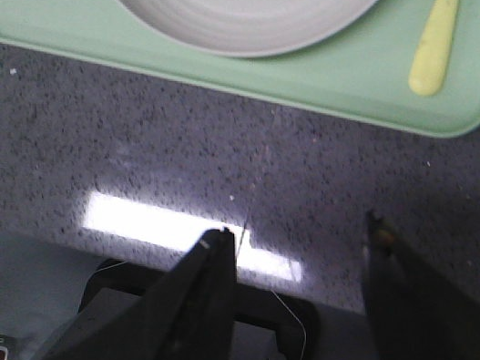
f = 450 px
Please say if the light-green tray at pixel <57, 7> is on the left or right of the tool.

Left

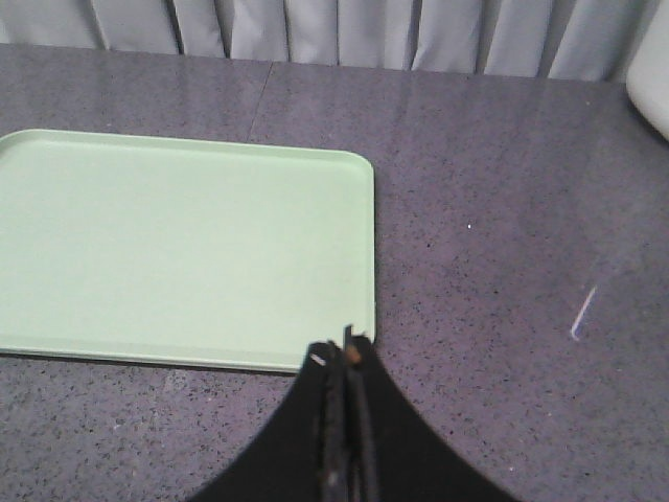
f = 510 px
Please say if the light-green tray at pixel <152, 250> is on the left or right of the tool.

Left

